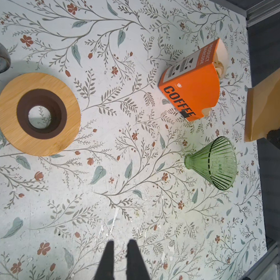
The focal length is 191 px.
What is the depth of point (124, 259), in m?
0.33
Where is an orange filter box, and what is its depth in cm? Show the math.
Pixel: (189, 85)
Opposite edges: (185, 57), (215, 105)
Span in pixels = sqrt((215 - 185)**2 + (105 - 57)**2) = 57 px
Physical span ~ 9.8 cm
Depth = focal length * physical span / span in pixels = 191 * 9.8 / 57 = 32.8 cm
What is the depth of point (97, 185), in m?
0.31
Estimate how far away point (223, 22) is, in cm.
52.4
